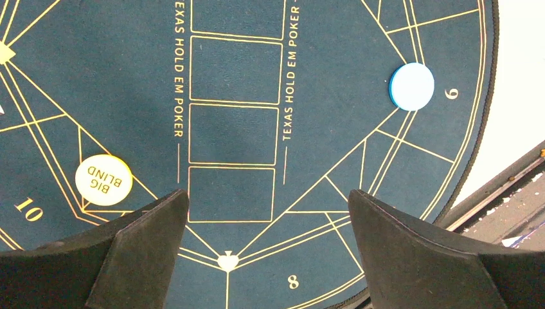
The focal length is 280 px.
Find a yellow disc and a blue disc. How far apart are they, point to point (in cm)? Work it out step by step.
Yellow disc: pixel (103, 173), depth ≈ 26.4 cm
Blue disc: pixel (411, 83), depth ≈ 29.3 cm
Difference across the image ≈ 32.6 cm
Depth difference = 29.3 − 26.4 = 2.9 cm
Total distance = √(difference across the image² + depth difference²) = √(32.6² + 2.9²) = 32.7 cm
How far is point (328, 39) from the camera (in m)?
0.279
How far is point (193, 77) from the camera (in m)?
0.267
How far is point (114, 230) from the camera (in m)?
0.087
